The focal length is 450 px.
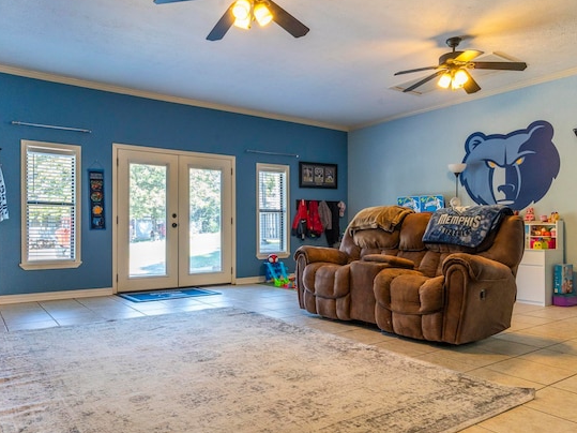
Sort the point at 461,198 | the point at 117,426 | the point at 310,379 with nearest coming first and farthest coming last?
the point at 117,426
the point at 310,379
the point at 461,198

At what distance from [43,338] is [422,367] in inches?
111

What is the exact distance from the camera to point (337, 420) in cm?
203

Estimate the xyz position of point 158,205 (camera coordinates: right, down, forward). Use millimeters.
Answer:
(-1778, -155, 6101)

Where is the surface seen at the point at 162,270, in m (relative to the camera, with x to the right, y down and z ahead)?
(-1.74, 0.74, 6.13)

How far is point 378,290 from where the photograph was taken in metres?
3.57

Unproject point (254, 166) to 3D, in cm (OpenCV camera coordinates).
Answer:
(-54, -78, 701)

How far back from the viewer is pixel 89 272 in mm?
5561

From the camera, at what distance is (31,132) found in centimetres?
519

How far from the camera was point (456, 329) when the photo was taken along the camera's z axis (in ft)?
10.3

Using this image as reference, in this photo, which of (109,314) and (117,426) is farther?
(109,314)

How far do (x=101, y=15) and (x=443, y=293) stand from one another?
140 inches

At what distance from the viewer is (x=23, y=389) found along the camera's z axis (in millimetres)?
2386

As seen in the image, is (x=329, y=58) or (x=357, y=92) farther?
(x=357, y=92)

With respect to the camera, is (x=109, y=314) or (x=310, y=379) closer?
(x=310, y=379)

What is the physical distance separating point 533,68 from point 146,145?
486 centimetres

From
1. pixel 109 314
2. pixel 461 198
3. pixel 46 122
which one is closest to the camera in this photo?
pixel 109 314

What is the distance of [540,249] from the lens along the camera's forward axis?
5072 mm

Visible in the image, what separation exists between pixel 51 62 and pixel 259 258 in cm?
388

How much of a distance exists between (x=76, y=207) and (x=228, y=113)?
8.49 ft

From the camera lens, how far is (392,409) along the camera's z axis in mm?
2142

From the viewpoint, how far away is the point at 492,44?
4.41 meters

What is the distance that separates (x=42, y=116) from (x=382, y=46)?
13.0ft
